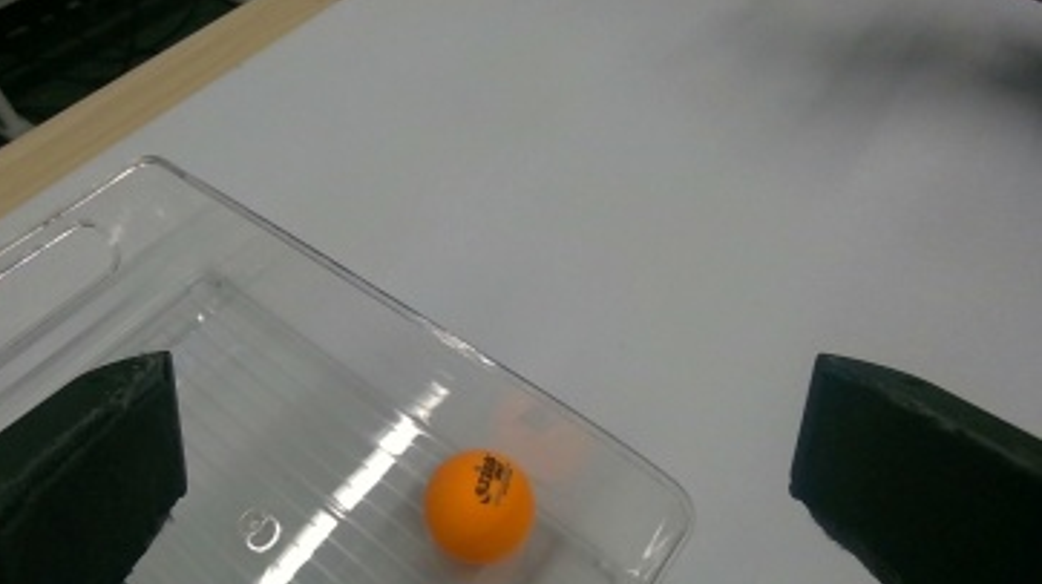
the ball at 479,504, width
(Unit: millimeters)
~38 mm
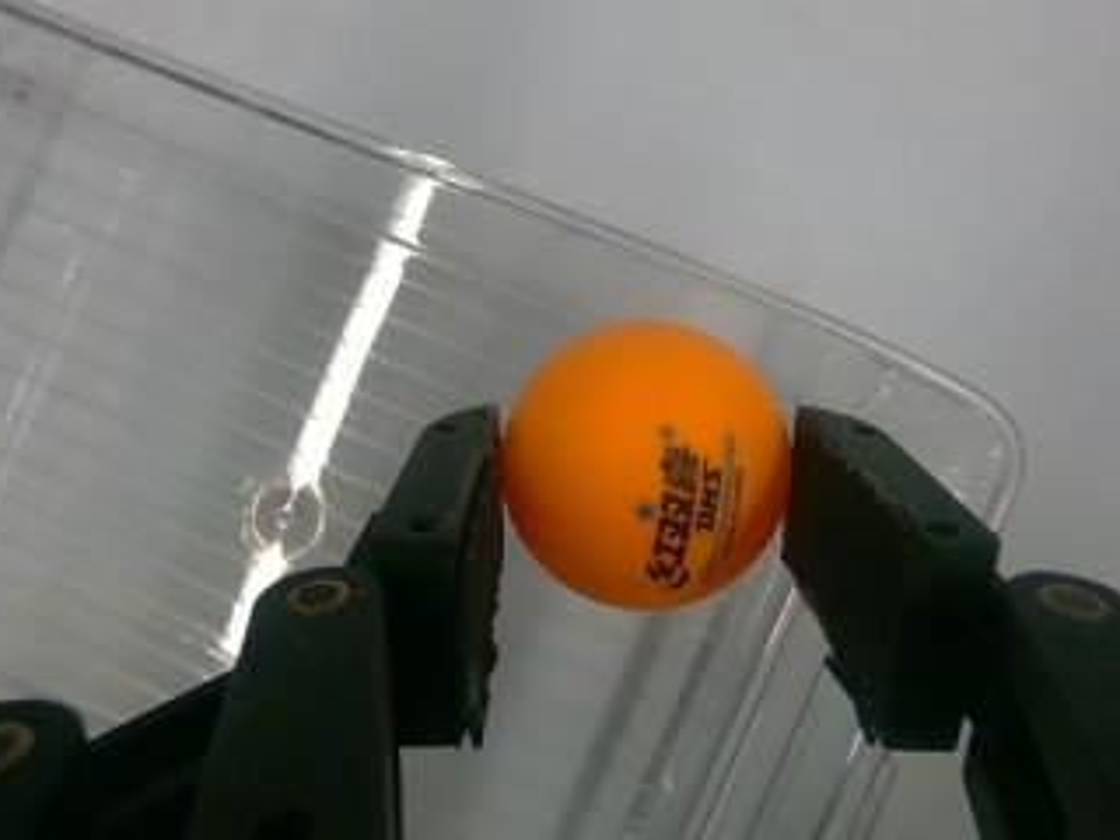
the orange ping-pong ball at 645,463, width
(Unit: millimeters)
~32 mm
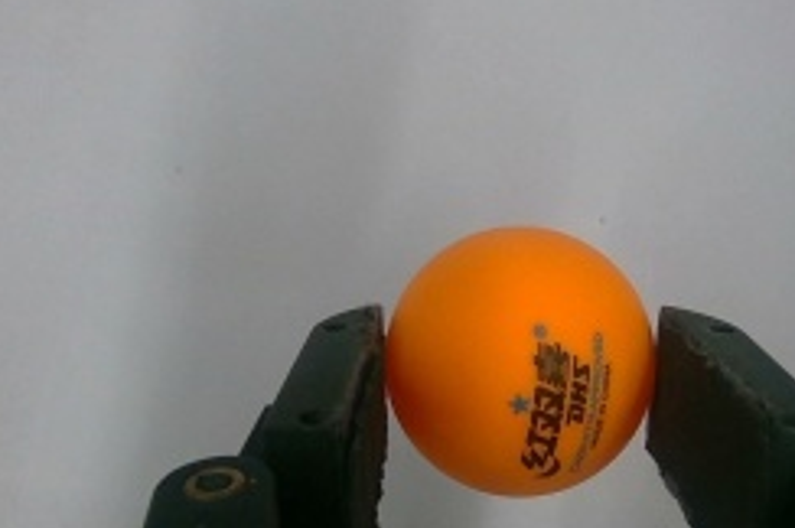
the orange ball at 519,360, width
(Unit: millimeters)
~33 mm
